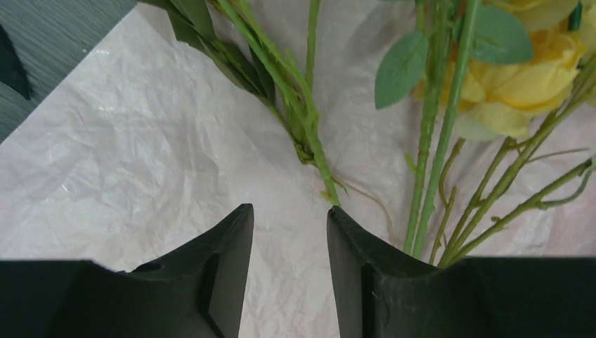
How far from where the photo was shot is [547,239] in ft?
0.68

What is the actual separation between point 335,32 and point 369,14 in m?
0.02

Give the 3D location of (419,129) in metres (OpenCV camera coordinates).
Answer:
(0.068, -0.023, 0.165)

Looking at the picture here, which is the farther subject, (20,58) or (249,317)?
(249,317)

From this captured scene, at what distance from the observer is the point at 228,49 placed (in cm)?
14.0

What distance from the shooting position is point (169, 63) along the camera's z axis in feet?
0.47

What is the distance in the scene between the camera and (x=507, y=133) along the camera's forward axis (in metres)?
0.14

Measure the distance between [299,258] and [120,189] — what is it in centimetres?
11.9

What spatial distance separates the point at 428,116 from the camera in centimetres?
14.4

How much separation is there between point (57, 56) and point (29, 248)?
103 mm

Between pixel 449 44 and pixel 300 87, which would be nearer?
pixel 449 44

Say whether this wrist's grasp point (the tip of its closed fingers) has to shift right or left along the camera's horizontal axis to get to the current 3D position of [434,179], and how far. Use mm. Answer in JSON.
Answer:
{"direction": "right", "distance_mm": 76}

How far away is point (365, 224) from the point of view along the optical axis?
0.649ft

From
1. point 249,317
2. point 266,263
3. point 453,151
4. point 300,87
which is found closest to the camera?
point 300,87

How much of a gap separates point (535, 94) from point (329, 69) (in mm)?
87

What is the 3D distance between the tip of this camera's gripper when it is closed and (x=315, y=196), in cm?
4.0

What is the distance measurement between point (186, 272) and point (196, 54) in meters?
0.11

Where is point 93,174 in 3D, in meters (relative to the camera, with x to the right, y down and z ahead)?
(-0.106, 0.001, 0.159)

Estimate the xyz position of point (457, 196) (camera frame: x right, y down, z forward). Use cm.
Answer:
(10.0, 1.4, 18.6)

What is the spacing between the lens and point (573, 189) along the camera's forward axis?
0.19 metres

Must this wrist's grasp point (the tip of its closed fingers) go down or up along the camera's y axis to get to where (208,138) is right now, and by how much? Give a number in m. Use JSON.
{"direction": "up", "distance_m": 0.036}

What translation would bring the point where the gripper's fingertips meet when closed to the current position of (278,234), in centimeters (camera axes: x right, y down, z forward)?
(-0.7, 2.2, 4.9)

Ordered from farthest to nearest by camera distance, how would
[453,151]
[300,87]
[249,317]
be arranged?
[249,317] > [453,151] > [300,87]

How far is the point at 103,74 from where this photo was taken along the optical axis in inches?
5.61

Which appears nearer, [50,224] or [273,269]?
[50,224]

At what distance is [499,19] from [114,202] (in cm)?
19.9

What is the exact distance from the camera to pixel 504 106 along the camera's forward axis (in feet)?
0.42
